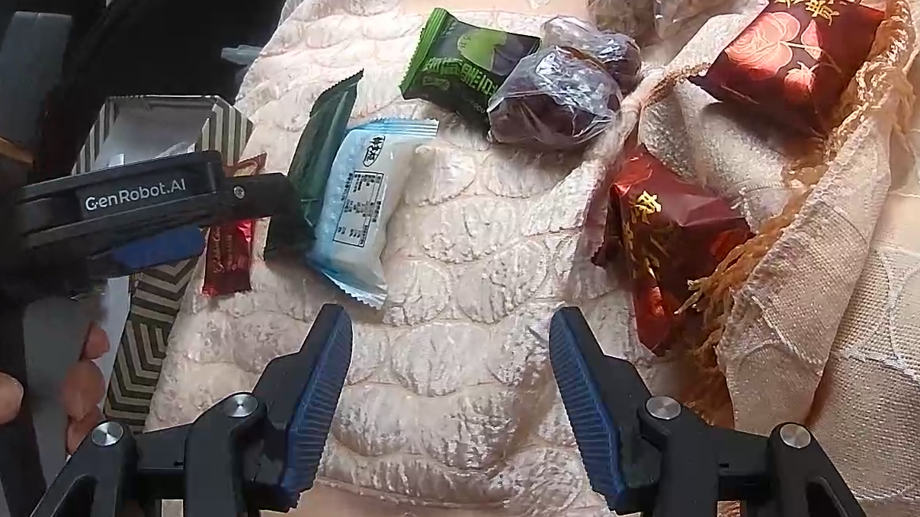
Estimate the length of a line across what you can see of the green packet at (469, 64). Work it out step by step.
Physical size ≈ 4.4 cm
Edge pixels: (452, 110), (484, 27)
Apparent size = √((484 − 452)² + (110 − 27)²) = 89 px
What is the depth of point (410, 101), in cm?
23.8
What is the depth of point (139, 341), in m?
0.23
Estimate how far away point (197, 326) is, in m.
0.23
